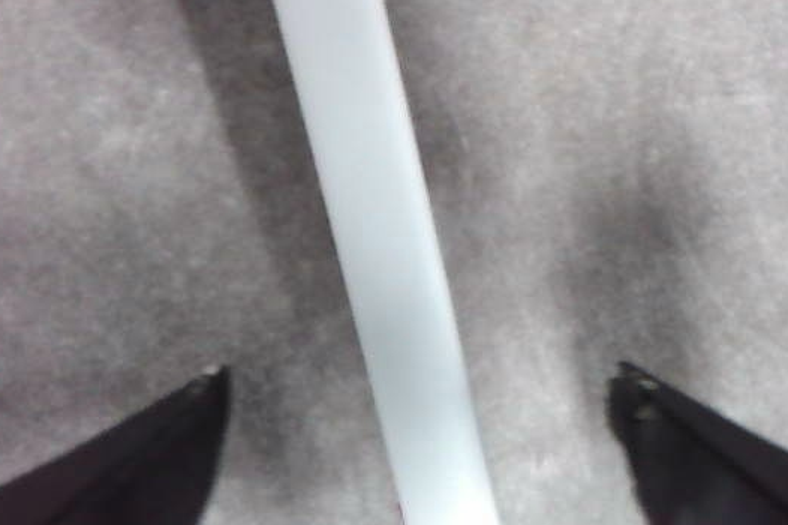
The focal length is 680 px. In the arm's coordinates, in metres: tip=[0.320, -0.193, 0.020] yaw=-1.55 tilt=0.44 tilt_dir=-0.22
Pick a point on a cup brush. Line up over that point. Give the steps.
Cup brush: pixel (379, 249)
Going straight down, the gripper lands at: (421, 387)
Offset right in the picture ≈ -0.008 m
Offset up in the picture ≈ 0.025 m
Picture right, in the arm's axes = (cos(yaw), sin(yaw)) = (cos(-1.55), sin(-1.55)) = (0.021, -1.000)
Picture up, in the arm's axes = (-sin(yaw), cos(yaw)) = (1.000, 0.021)
Move = offset right × picture right + offset up × picture up = -0.008 × (0.021, -1.000) + 0.025 × (1.000, 0.021) = (0.025, 0.009) m
New position = tip + move = (0.320, -0.193) + (0.025, 0.009) = (0.345, -0.184) m
Length of the move = √(0.025² + 0.009²) = 0.027 m
Lined up already (within 0.02 m)? 0.027 ≥ 0.02, so no
